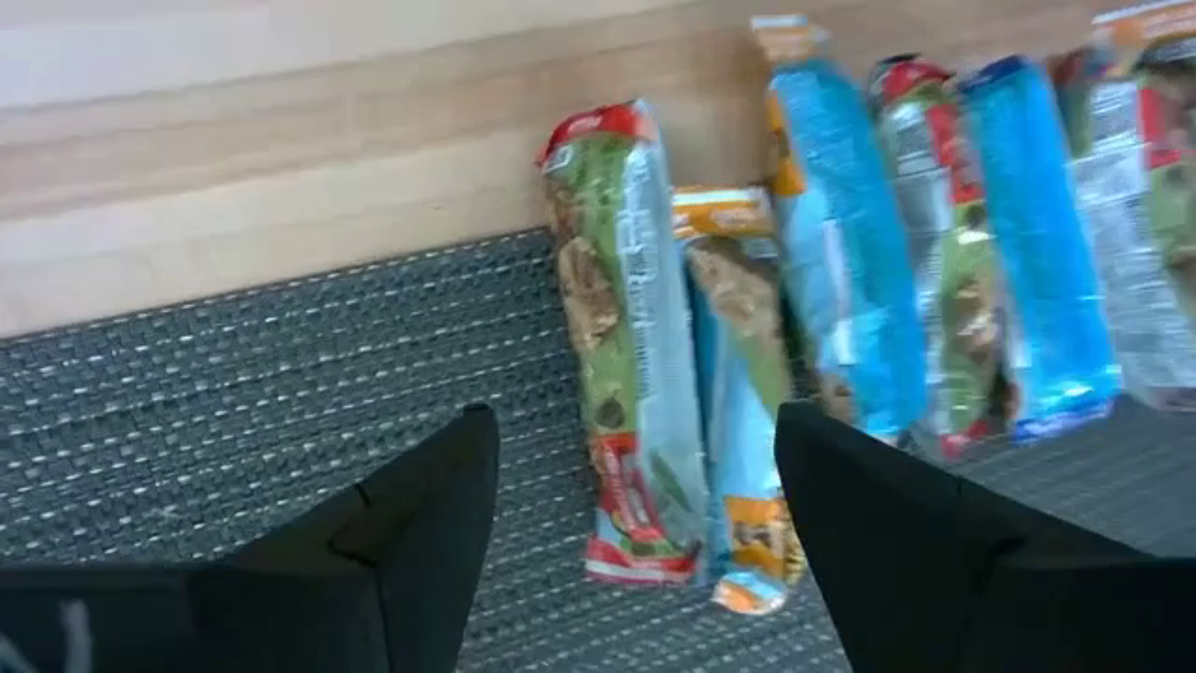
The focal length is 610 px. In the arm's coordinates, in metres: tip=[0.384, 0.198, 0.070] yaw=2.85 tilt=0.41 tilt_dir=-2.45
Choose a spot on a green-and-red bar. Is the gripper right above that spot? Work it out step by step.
Green-and-red bar: at (623, 346)
Spot straight below the gripper: (592, 401)
Error right in the picture ≈ 0.007 m
Error up in the picture ≈ 0.014 m
Picture right, in the arm's axes = (cos(yaw), sin(yaw)) = (cos(2.85), sin(2.85)) = (-0.958, 0.287)
Picture up, in the arm's axes = (-sin(yaw), cos(yaw)) = (-0.287, -0.958)
Move = error right · picture right + error up · picture up = 0.007 · (-0.958, 0.287) + 0.014 · (-0.287, -0.958) = (-0.011, -0.011) m
Goal = tip + move = (0.384, 0.198) + (-0.011, -0.011) = (0.373, 0.187) m
Length of the move = √((-0.011)² + (-0.011)²) = 0.016 m
Lined up (within 0.02 m)? 0.016 < 0.02, so yes
